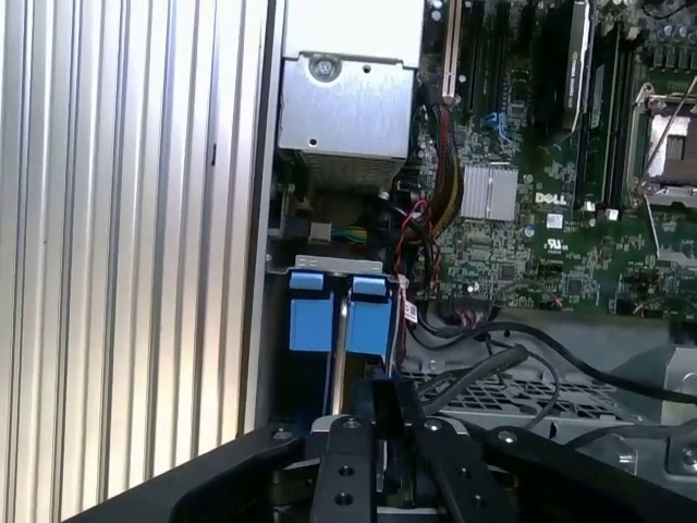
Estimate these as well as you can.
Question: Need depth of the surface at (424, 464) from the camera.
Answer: 0.096m

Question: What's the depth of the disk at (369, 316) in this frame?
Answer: 0.220m

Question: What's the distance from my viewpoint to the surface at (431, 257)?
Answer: 0.285m

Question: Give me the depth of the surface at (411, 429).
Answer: 0.110m

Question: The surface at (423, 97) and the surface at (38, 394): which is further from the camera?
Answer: The surface at (38, 394)

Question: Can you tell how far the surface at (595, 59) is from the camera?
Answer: 0.336m

